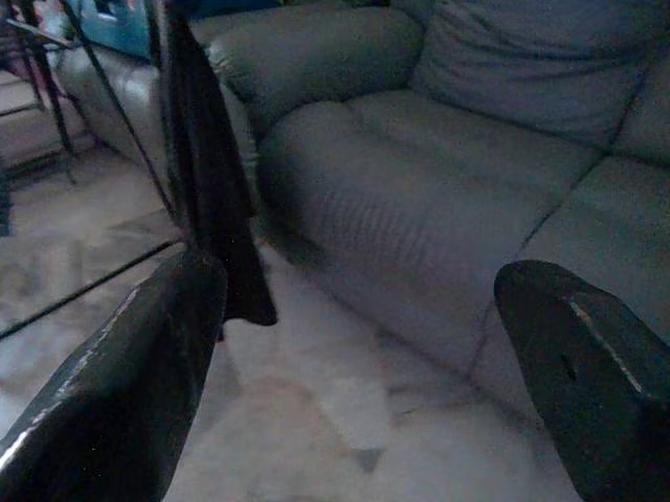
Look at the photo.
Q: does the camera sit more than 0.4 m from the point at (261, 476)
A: Yes.
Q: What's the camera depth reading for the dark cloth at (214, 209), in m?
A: 0.569 m.
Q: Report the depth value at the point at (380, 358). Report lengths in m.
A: 0.875 m.
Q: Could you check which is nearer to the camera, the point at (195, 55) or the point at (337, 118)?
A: The point at (195, 55).
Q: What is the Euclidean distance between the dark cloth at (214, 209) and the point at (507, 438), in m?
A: 0.649 m.
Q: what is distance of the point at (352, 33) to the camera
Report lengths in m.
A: 0.853 m.
